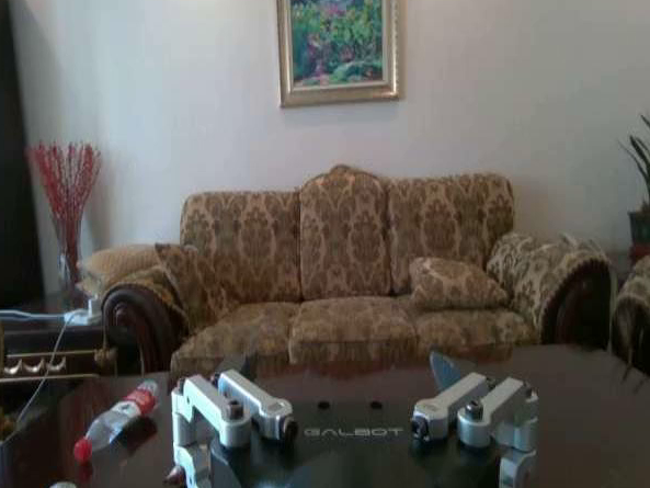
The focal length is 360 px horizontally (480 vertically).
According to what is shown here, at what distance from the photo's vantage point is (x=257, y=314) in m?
1.834

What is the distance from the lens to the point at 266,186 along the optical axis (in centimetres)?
243.7

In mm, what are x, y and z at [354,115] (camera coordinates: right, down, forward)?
(199, -648, 2398)

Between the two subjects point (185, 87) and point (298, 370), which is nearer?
point (298, 370)

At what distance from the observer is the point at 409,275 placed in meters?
2.067

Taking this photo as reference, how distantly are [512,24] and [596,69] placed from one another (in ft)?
1.962

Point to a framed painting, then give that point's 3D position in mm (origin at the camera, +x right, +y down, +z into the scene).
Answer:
(339,40), at (93, -1007, 2337)

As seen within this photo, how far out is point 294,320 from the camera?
5.744 feet

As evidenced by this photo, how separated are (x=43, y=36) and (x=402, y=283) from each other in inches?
105.41

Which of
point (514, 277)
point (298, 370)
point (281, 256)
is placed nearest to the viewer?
point (298, 370)

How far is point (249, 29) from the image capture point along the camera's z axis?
235.3cm

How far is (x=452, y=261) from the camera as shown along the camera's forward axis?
6.177ft

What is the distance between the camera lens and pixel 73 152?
7.824 feet

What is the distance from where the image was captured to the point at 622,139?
234.7cm

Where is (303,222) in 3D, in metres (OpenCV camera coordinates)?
(-0.133, -0.099, 2.160)

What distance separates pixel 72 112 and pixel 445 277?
100.61 inches

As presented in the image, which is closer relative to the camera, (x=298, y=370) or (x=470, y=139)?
(x=298, y=370)

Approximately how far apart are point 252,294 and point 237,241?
0.841 ft
